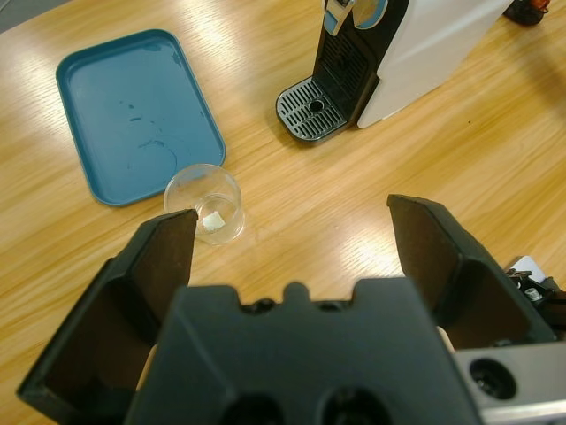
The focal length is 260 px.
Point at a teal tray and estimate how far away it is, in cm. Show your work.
Location: (133, 111)
Opposite edges: (73, 138), (202, 93)
Size in pixels = √((202 − 73)² + (138 − 93)²) = 137 px
True size ≈ 17.4 cm
Distance from the camera = focal length × true size ÷ size in pixels = 260 × 17.4 ÷ 137 = 33.0 cm
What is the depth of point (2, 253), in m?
0.300
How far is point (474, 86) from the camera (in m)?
0.418
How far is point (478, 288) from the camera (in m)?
0.075
